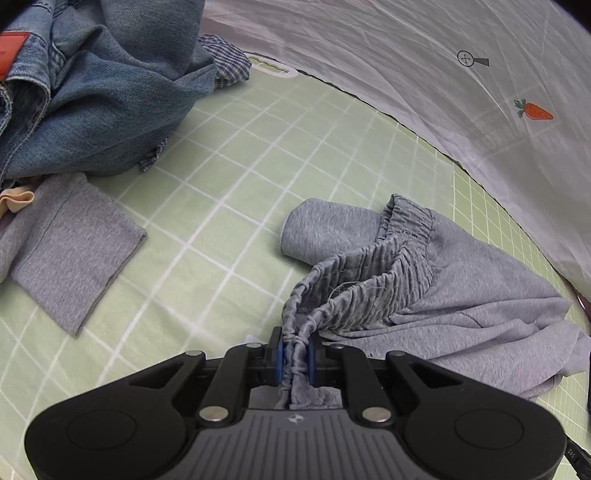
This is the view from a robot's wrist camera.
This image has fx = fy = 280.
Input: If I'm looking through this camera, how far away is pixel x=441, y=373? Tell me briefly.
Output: Somewhere near 3.0 inches.
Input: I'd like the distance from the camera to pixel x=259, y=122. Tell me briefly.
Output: Around 10.4 inches.
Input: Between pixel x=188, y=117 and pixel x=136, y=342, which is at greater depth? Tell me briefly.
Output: Probably pixel x=188, y=117.
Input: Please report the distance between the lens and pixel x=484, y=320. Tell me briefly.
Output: 7.7 inches.
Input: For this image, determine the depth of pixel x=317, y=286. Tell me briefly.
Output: Approximately 6.4 inches.
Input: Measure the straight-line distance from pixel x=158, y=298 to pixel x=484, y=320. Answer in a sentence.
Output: They're about 10.1 inches apart.
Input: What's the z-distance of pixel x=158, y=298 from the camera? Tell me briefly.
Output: Around 6.6 inches.
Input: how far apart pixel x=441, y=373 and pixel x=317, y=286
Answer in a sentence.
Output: They're about 3.8 inches apart.
